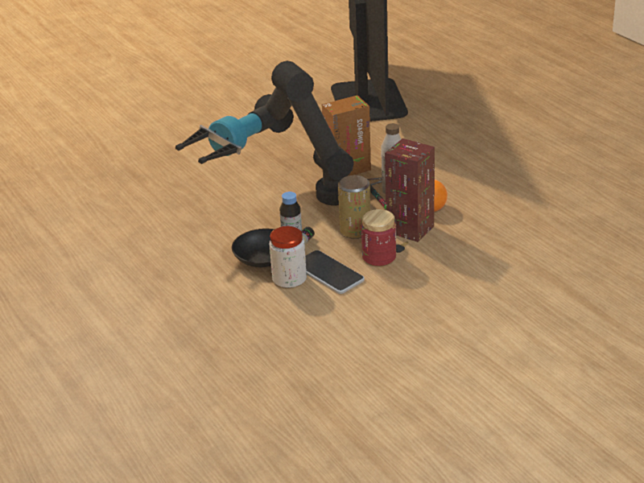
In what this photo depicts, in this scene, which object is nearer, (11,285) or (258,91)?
(11,285)

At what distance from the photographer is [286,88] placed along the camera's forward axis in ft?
7.891

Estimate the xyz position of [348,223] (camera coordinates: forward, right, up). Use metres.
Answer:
(2.478, 0.057, 0.038)

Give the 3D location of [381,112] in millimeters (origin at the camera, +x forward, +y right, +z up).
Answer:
(2955, 148, 324)

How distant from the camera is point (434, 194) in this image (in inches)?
97.66

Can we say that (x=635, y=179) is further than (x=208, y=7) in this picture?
No

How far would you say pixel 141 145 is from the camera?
2.890m

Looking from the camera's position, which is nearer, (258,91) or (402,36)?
(258,91)

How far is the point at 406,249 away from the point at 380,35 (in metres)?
0.547

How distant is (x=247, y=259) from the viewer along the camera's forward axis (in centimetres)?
244.7

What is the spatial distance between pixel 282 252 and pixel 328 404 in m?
0.369

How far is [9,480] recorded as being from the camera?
6.387ft

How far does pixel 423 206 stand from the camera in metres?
2.453

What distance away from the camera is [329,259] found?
2.426 m

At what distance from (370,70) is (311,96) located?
18.99 inches

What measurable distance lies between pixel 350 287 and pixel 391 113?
735mm

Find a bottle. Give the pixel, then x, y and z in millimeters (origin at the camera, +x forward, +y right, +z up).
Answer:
(290, 211), at (2462, -66, 63)

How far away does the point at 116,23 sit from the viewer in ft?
11.579
